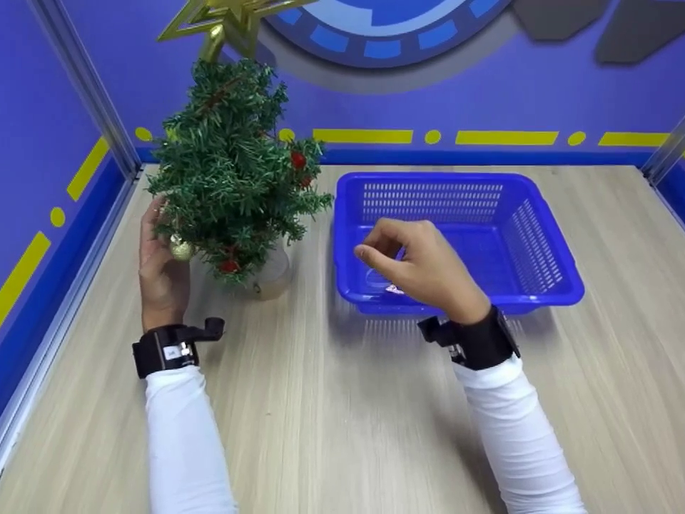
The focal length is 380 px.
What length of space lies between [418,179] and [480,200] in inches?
5.15

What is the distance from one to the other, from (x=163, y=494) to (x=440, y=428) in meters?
0.34

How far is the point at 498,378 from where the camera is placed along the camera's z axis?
0.40 metres

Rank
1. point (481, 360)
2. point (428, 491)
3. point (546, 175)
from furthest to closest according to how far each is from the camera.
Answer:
point (546, 175) → point (428, 491) → point (481, 360)

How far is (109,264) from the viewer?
2.215 ft

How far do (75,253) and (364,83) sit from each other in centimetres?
64.9

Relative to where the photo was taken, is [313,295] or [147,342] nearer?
[147,342]

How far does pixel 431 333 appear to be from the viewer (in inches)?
17.68

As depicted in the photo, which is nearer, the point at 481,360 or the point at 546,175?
the point at 481,360

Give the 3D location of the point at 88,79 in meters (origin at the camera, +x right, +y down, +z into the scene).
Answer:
(-0.477, -0.335, 0.696)

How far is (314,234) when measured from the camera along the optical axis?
28.70 inches

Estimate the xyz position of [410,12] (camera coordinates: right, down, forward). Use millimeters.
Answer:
(117, -421, 643)

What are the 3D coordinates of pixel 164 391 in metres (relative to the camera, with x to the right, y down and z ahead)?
(-0.213, 0.162, 0.452)

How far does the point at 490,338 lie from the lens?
39.0 cm

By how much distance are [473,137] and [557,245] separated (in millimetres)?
352

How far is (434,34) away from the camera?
0.67 m

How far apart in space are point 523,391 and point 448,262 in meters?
0.16

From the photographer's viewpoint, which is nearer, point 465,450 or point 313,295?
point 465,450

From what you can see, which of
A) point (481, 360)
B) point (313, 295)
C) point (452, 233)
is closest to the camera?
point (481, 360)

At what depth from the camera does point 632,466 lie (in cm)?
49.9

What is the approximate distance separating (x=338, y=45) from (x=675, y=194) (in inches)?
32.46

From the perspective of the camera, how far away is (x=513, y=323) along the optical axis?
2.041ft

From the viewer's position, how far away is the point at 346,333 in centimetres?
60.1
